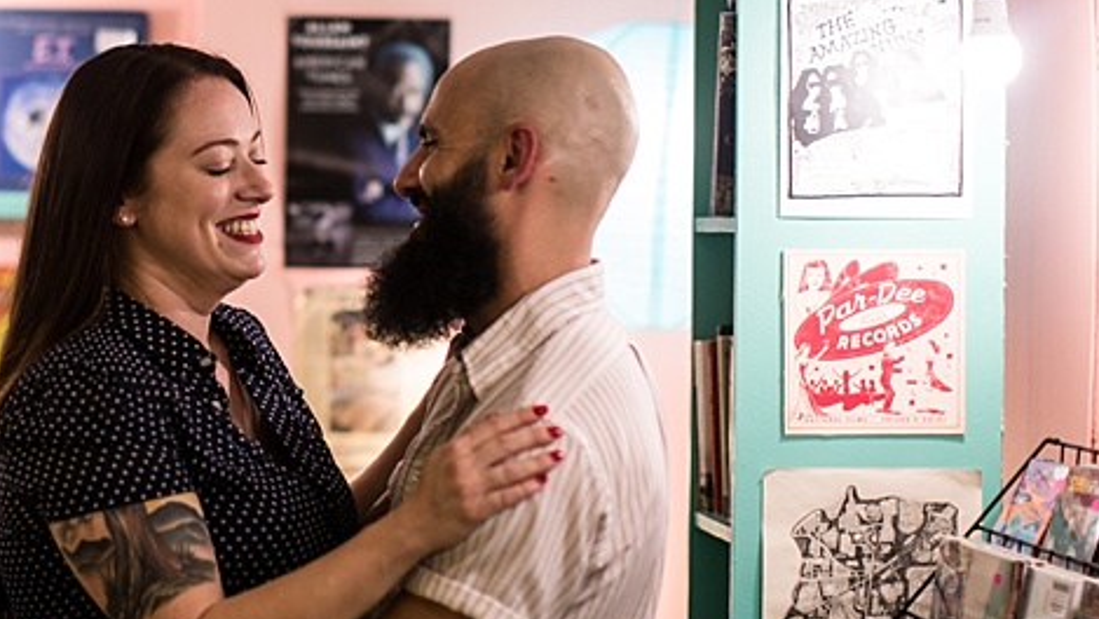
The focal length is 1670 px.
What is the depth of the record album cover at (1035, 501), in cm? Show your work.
Edges: (1048, 459), (1014, 541)
Actual span ≈ 12.7 cm
Span in the image = √((1048 - 1014)² + (541 - 459)²) = 89 px
Depth = focal length × actual span / span in the image = 1670 × 12.7 / 89 = 238.3 cm
